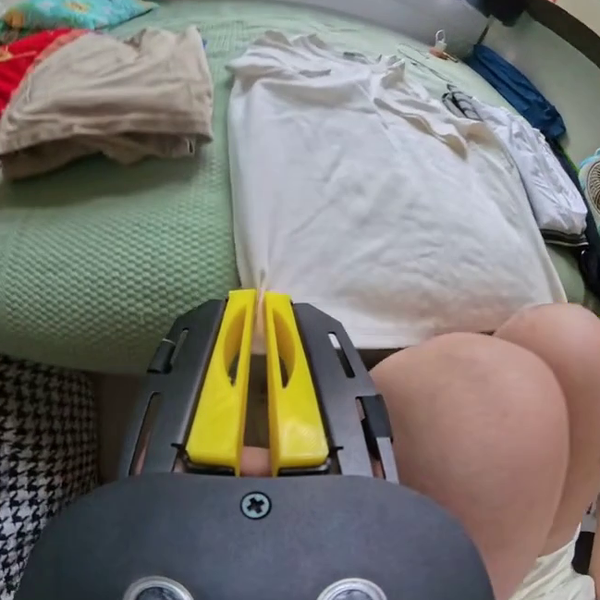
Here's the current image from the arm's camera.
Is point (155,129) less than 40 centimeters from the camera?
yes
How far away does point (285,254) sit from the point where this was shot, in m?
Looks like 0.280 meters.
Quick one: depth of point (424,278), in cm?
Maybe 30.6 centimeters.
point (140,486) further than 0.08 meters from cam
no
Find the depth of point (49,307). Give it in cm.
About 19.3 centimeters.
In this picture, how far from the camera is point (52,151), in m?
Somewhere near 0.191 meters.
